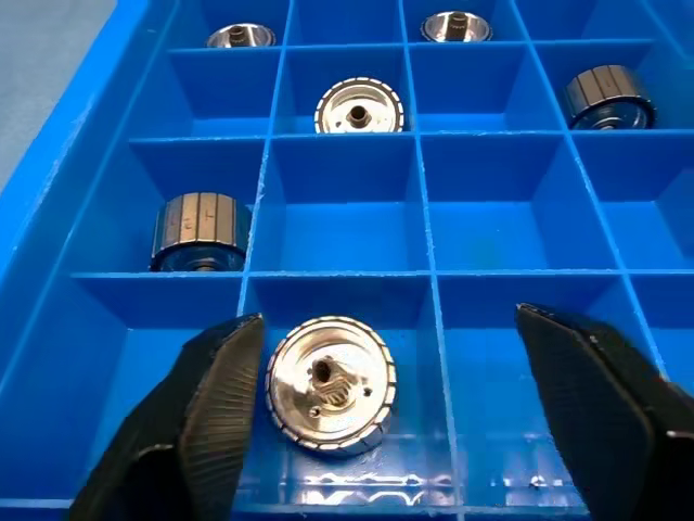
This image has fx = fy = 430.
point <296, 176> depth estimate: 16 centimeters
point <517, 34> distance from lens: 18 centimeters
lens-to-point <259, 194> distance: 13 centimeters
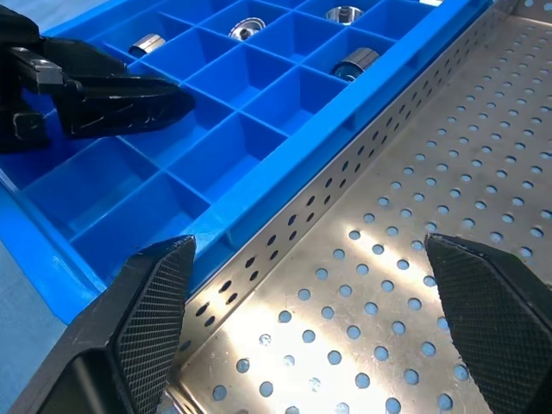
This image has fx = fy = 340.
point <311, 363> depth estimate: 16 centimeters
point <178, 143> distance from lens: 24 centimeters
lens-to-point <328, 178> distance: 18 centimeters
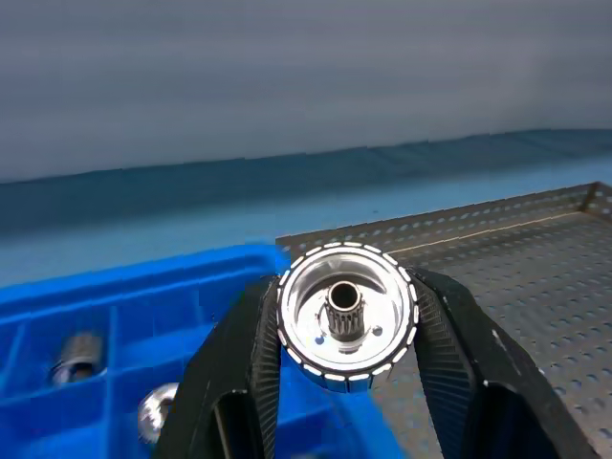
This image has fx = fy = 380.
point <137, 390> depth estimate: 20 centimeters
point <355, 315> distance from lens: 9 centimeters
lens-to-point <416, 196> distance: 49 centimeters
